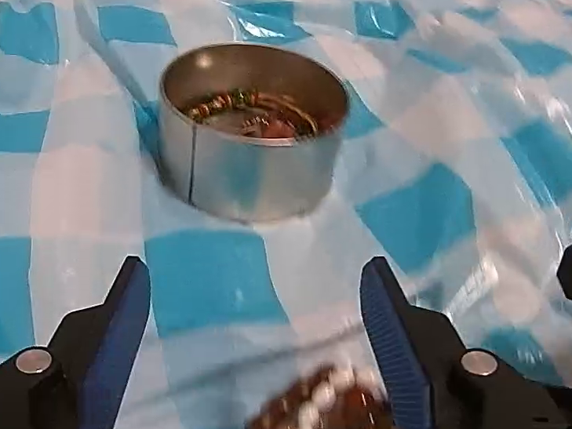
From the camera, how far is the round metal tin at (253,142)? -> 21.3 centimeters
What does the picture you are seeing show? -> It shows an open gripper facing a round metal container of beaded items on a blue and white checked covering, with another beaded item at the bottom edge.
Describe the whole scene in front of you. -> An open, round silver metal container with beaded items inside sits on a shiny, wrinkled covering with blue and white checks. Two dark gripper fingers with blue inner faces stand apart in the foreground. A blurry brown and white beaded item is partly visible between them at the bottom edge.
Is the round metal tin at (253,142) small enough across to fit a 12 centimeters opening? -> yes
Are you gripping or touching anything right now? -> My jaws are open with a brown and white beaded item partly in view between them, but I can't tell whether they are touching it.
